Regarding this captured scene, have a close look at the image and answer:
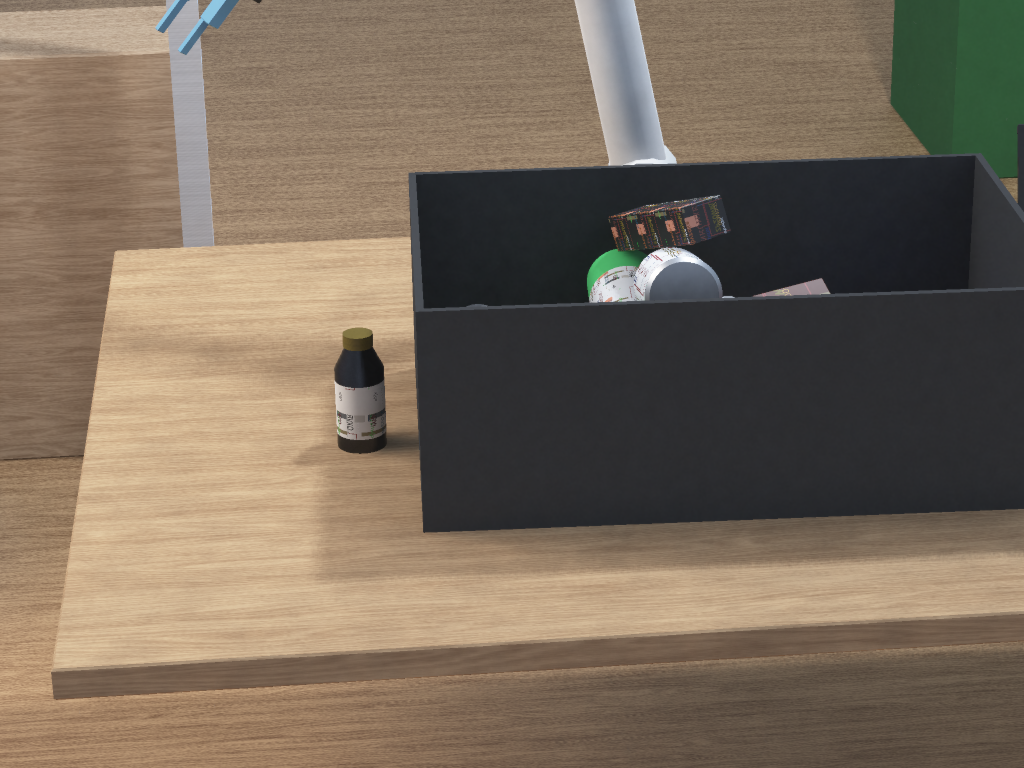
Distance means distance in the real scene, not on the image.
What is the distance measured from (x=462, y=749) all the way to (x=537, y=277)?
30.35 inches

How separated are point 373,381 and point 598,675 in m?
0.979

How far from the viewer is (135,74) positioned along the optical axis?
383.0cm

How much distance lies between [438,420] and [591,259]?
0.429m

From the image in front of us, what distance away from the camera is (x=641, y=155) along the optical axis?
278.4cm

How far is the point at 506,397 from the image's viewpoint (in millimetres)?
2336

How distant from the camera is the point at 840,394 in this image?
235.2 cm

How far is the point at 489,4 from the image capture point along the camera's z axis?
6626 millimetres

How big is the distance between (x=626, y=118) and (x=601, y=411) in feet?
1.723

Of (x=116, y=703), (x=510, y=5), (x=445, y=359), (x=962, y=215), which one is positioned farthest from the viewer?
(x=510, y=5)

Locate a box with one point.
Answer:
(670, 224)

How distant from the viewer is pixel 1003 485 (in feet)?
7.865

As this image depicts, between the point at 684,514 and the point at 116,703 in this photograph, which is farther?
the point at 116,703

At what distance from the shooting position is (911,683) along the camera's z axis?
11.006 ft

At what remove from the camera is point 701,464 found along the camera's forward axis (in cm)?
237.2

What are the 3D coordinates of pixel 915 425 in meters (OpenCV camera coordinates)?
(0.372, 0.038, 2.368)

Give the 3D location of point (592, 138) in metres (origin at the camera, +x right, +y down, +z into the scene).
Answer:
(0.174, -0.531, 5.554)

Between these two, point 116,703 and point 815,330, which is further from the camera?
point 116,703
